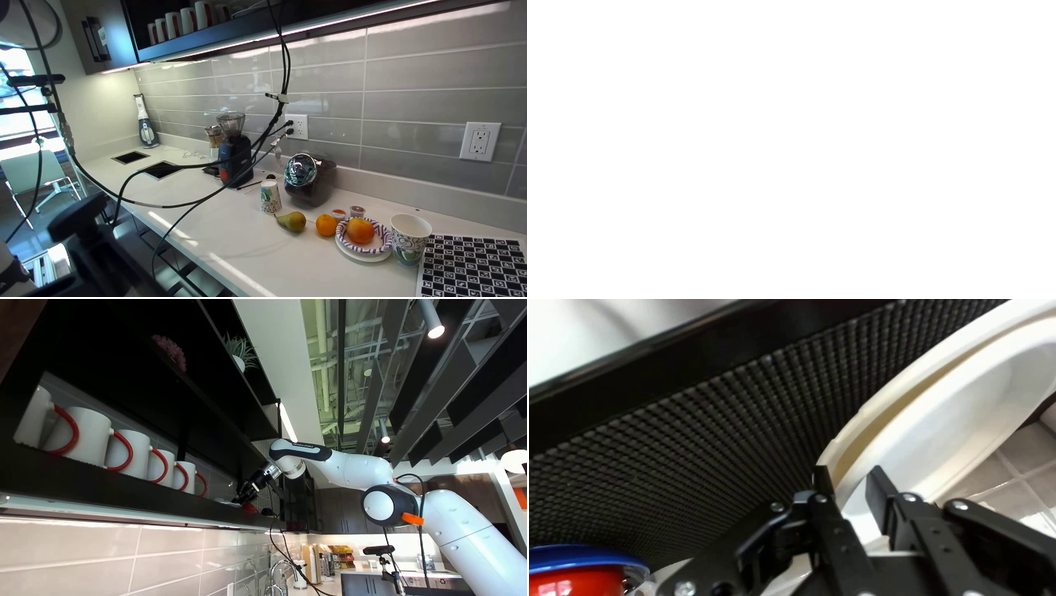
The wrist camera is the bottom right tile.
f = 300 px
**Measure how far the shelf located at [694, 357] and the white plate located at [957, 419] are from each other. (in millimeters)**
181 mm.

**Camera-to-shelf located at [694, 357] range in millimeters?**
106 mm.

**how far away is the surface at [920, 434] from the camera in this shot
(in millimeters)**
198 mm.

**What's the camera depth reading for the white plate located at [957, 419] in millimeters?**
210 mm.

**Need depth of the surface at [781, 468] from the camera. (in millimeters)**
215 mm.

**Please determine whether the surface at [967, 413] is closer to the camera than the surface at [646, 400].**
No.

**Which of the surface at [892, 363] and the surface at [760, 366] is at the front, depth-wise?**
The surface at [760, 366].

